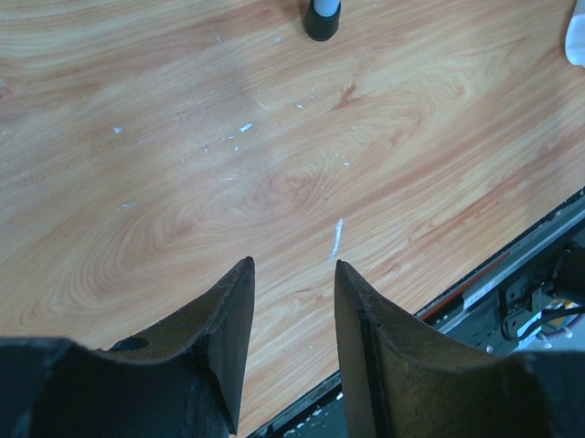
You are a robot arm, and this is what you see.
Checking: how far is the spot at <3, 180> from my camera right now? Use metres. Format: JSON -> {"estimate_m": 0.185}
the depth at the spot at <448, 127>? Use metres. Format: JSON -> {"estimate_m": 0.316}
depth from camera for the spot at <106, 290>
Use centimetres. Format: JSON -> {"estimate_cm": 22.0}
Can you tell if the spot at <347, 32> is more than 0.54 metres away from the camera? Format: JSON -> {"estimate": false}
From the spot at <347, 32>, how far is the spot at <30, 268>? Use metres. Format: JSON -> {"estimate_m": 0.227}
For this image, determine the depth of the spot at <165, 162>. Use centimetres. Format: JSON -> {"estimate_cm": 21.8}
